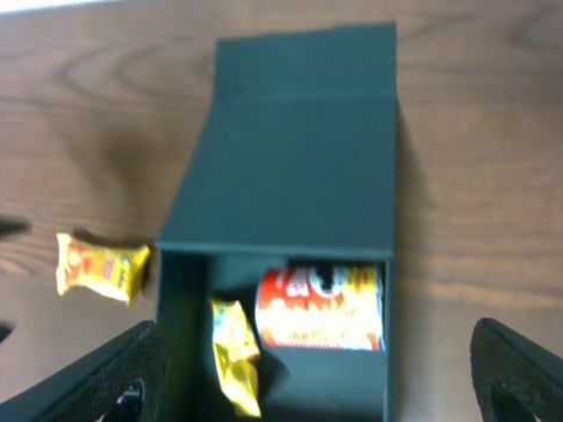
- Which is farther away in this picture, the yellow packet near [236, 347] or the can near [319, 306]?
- the yellow packet
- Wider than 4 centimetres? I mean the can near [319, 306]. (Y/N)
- Y
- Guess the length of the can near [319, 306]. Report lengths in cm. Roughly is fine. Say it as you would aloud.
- ten centimetres
